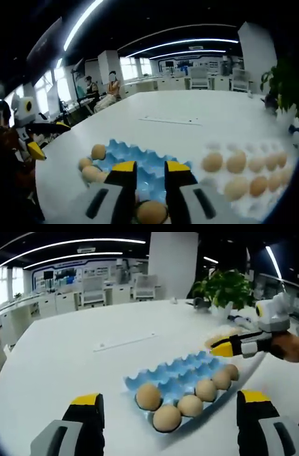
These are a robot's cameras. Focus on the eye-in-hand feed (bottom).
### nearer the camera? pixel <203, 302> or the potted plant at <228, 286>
That's the potted plant at <228, 286>.

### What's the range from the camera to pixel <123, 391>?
Somewhere near 26.9 cm.

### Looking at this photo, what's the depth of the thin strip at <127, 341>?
The camera is 46.7 cm from the thin strip at <127, 341>.

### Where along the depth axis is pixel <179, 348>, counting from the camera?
Around 42.2 cm.

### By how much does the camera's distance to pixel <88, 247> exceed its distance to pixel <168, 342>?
My estimate is 384.4 cm.

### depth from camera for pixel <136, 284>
It's 261.5 cm away.

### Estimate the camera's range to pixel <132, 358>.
Its depth is about 37.6 cm.

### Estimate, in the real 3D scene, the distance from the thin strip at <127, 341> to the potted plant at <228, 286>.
Looks like 61.5 cm.

